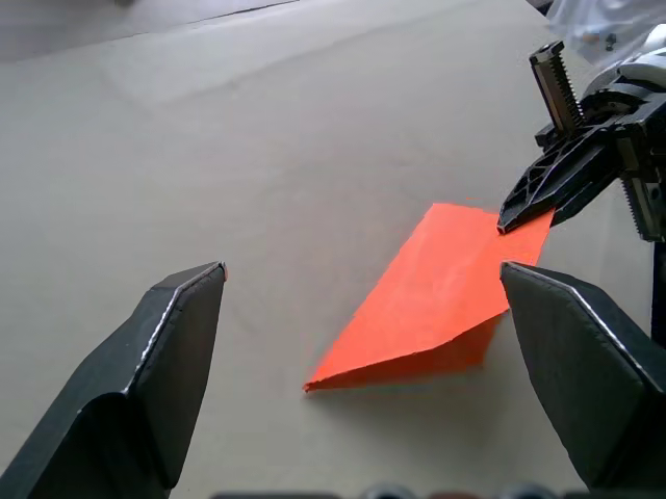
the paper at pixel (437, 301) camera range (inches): 7.9
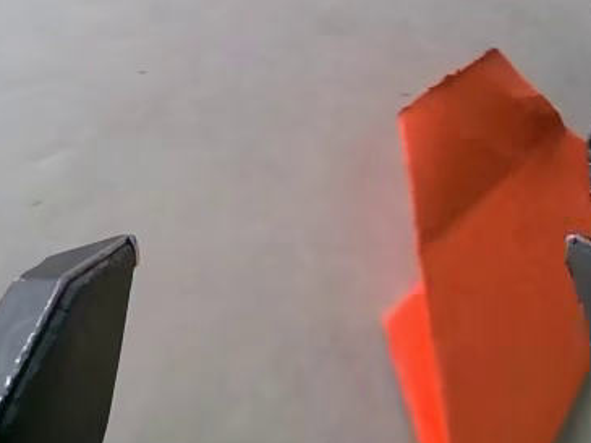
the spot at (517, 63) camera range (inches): 8.5
